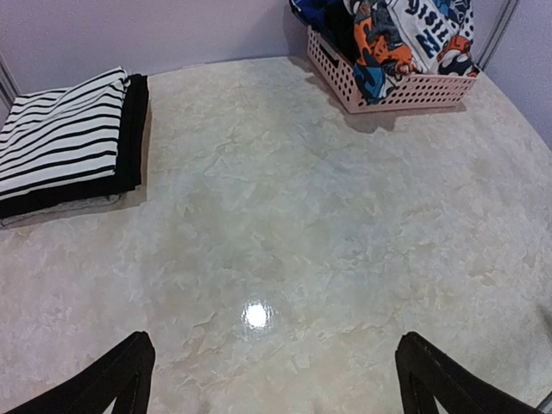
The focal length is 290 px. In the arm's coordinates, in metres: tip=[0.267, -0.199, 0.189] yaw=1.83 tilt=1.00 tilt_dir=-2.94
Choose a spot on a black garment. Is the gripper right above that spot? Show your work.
Black garment: at (134, 129)
Where the gripper would land: (257, 363)
Offset right in the picture ≈ -0.167 m
Offset up in the picture ≈ 0.254 m
Picture right, in the arm's axes = (cos(yaw), sin(yaw)) = (cos(1.83), sin(1.83)) = (-0.256, 0.967)
Picture up, in the arm's axes = (-sin(yaw), cos(yaw)) = (-0.967, -0.256)
Move = offset right × picture right + offset up × picture up = -0.167 × (-0.256, 0.967) + 0.254 × (-0.967, -0.256) = (-0.203, -0.227) m
Target = tip + move = (0.267, -0.199) + (-0.203, -0.227) = (0.064, -0.426) m
Distance to move = √((-0.203)² + (-0.227)²) = 0.305 m
Lined up (within 0.02 m)? 0.305 ≥ 0.02, so no
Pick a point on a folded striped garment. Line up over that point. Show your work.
Folded striped garment: at (60, 129)
Where the gripper would land: (257, 363)
Offset right in the picture ≈ -0.252 m
Offset up in the picture ≈ 0.221 m
Picture right, in the arm's axes = (cos(yaw), sin(yaw)) = (cos(1.83), sin(1.83)) = (-0.256, 0.967)
Picture up, in the arm's axes = (-sin(yaw), cos(yaw)) = (-0.967, -0.256)
Move = offset right × picture right + offset up × picture up = -0.252 × (-0.256, 0.967) + 0.221 × (-0.967, -0.256) = (-0.149, -0.300) m
Target = tip + move = (0.267, -0.199) + (-0.149, -0.300) = (0.118, -0.499) m
Distance to move = √((-0.149)² + (-0.300)²) = 0.335 m
Already lined up (within 0.02 m)? 0.335 ≥ 0.02, so no
